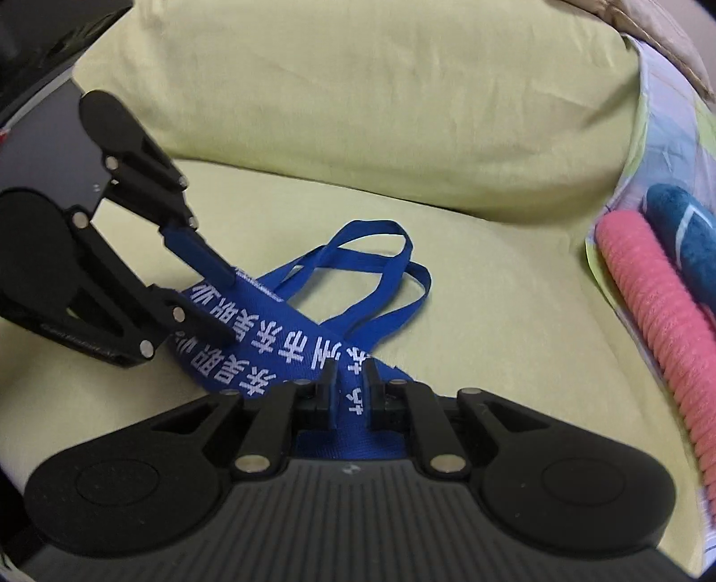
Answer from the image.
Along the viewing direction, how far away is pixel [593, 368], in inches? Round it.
approx. 10 in
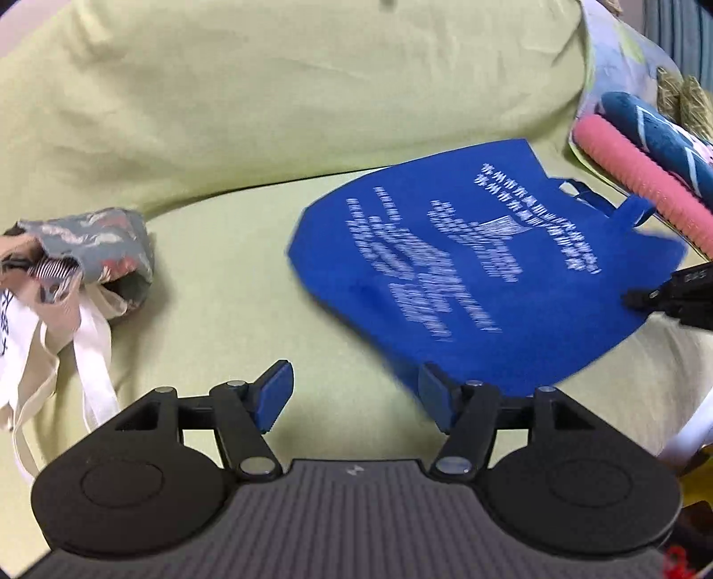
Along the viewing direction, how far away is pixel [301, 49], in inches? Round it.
approx. 17 in
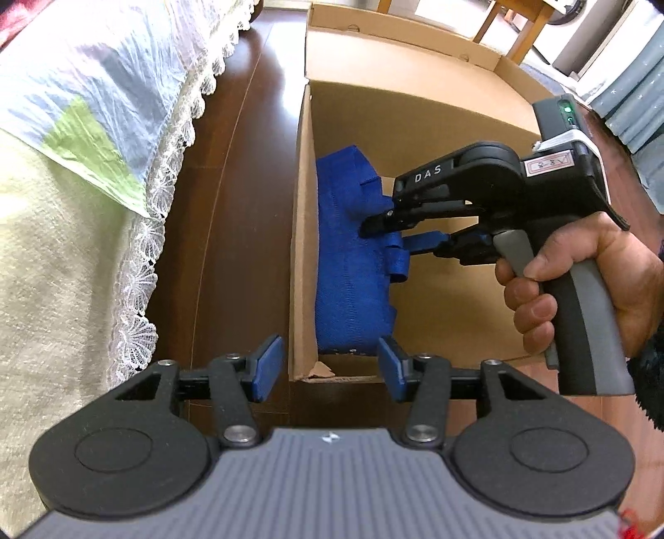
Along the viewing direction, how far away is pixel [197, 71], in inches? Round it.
approx. 12 in
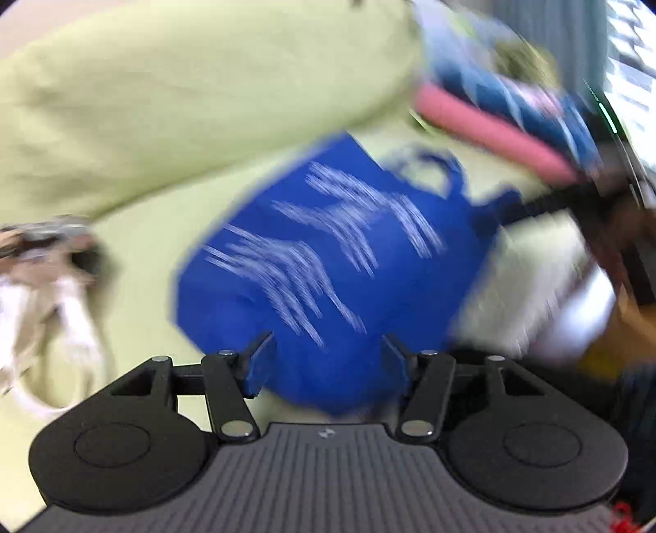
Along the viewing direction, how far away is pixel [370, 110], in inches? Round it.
approx. 27 in
